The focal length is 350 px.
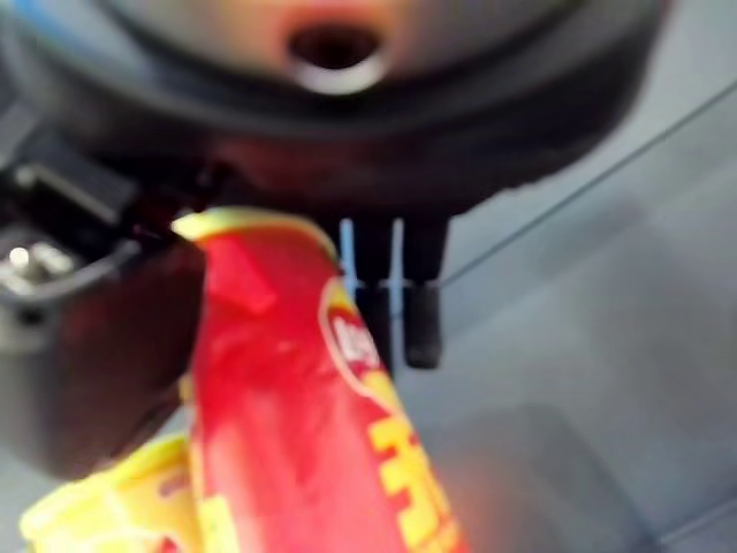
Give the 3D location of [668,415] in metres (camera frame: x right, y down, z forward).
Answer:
(0.188, 0.079, 0.216)

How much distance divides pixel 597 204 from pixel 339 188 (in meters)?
0.244

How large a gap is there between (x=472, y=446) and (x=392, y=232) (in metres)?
0.190

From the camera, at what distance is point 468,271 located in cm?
26.4

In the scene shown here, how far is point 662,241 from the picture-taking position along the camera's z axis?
22.7 cm

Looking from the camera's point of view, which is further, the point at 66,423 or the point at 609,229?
the point at 609,229

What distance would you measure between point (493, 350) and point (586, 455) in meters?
0.086

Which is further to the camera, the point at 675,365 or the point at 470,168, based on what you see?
the point at 675,365

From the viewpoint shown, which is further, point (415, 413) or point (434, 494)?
point (415, 413)

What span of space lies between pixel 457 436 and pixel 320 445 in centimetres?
20.9

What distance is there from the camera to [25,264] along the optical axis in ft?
0.164

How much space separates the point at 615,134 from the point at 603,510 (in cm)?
24.9

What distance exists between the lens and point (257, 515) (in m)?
0.067

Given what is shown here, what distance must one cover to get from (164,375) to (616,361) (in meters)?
0.259

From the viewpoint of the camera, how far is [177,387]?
7.8cm

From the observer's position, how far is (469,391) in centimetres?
25.3

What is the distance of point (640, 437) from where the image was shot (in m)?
0.219

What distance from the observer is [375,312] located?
141 mm

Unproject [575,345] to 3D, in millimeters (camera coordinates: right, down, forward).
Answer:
(141, 38, 236)

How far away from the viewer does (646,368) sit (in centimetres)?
22.2

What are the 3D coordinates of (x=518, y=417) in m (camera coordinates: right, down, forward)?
(0.105, 0.089, 0.241)
